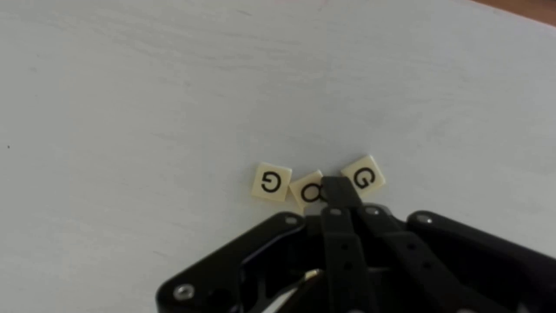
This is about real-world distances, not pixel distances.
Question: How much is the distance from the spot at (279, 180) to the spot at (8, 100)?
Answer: Approx. 151 millimeters.

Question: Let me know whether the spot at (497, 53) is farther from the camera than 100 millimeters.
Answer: Yep.

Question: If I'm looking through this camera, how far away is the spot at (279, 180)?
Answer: Approx. 174 millimeters.

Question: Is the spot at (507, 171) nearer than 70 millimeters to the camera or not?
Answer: Nope.

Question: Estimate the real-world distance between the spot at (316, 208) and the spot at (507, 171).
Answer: Approx. 109 millimeters.

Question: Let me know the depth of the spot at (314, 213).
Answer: Approx. 178 millimeters.

